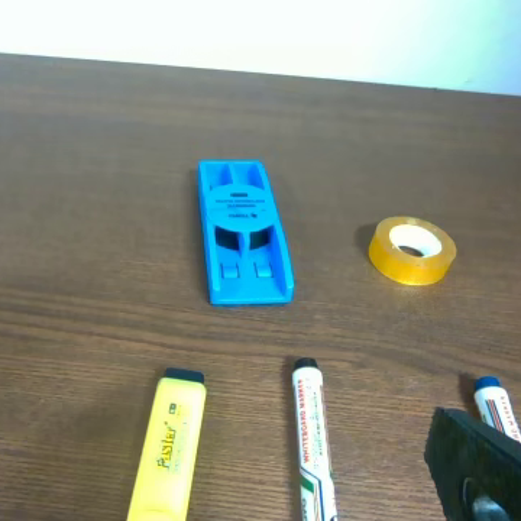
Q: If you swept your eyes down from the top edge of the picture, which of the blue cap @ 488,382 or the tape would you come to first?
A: the tape
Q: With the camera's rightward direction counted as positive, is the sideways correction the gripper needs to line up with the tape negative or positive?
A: positive
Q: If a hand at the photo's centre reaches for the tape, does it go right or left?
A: right
